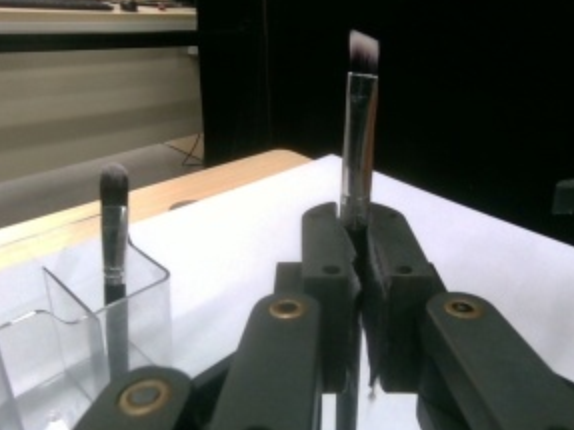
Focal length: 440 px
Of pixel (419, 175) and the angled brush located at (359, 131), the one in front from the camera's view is the angled brush located at (359, 131).
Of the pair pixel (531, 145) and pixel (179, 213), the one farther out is pixel (531, 145).
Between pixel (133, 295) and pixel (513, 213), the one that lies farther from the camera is pixel (513, 213).
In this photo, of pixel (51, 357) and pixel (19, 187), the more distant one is pixel (19, 187).
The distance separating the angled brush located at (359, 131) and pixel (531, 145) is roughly one hundred centimetres.
